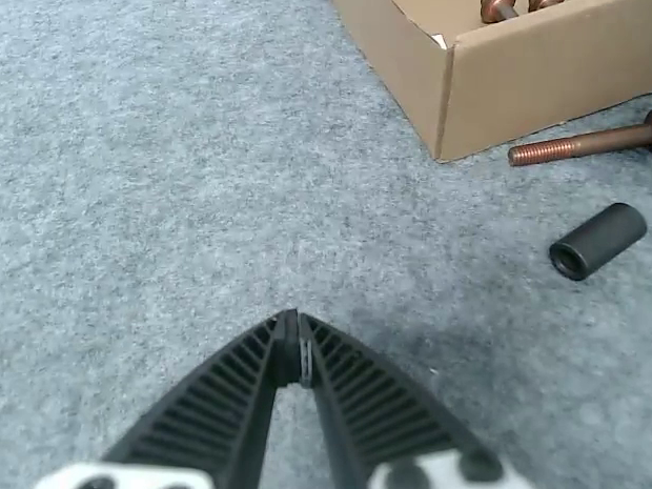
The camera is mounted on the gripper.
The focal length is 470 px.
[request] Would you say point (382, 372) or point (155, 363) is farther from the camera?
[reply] point (155, 363)
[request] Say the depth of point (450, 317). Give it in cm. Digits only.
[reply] 19.0
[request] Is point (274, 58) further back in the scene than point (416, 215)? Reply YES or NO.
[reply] YES
